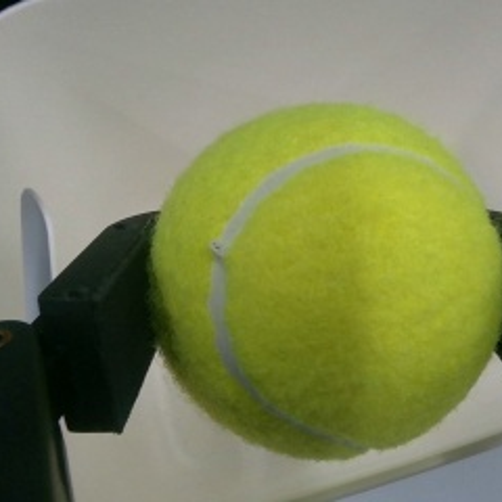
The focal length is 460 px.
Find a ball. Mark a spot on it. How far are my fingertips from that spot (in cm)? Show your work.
Where the fingertips would meet: pixel (321, 277), depth ≈ 11.2 cm
Ball: pixel (329, 279), depth ≈ 7.0 cm
Ahead = object depth − fingertip depth = 7.0 − 11.2 = -4.2 cm
Right of the fingertips ≈ -0.2 cm
Down from the fingertips ≈ -0.2 cm
Total distance = √(ahead² + right² + down²) = √((-4.2)² + (-0.2)² + (-0.2)²) = 4.2 cm
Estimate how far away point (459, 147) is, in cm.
30.0
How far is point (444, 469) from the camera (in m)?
0.228
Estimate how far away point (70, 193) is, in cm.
20.9
